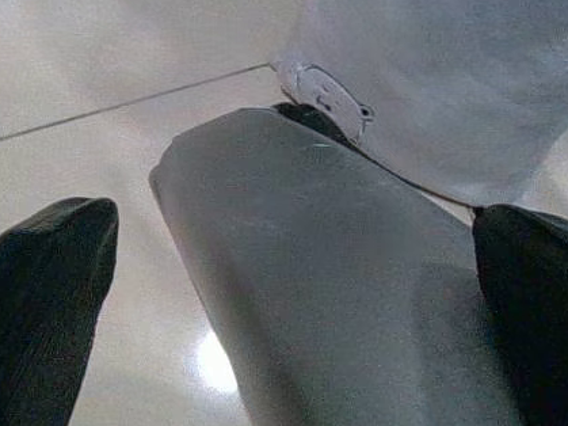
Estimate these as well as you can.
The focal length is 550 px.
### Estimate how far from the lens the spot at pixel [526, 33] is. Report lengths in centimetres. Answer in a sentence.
The spot at pixel [526, 33] has a depth from the camera of 30.4 cm.

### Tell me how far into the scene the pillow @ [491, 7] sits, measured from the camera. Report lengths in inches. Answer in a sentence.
Seen from the camera, the pillow @ [491, 7] lies at a depth of 11.8 in.

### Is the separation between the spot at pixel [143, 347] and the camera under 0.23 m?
no

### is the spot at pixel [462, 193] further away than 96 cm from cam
no

